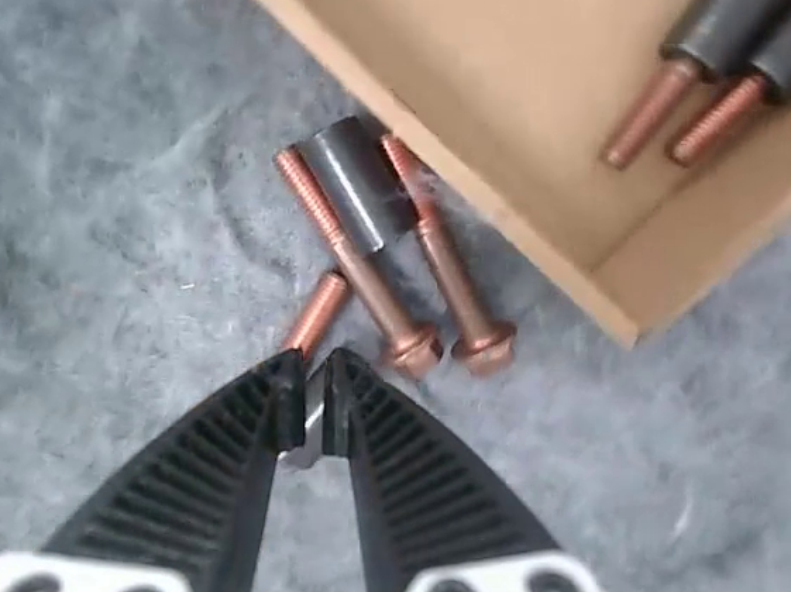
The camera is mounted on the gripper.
check: width of the loose dark grey sleeve at [351, 183] < 0.009 m? Format: JSON
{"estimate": false}

Compute the real length of the loose dark grey sleeve at [351, 183]. Give it in m. Format: JSON
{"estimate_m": 0.036}

Checking: how far is the loose dark grey sleeve at [351, 183] from my camera right now? Give it in m. Format: JSON
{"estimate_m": 0.172}

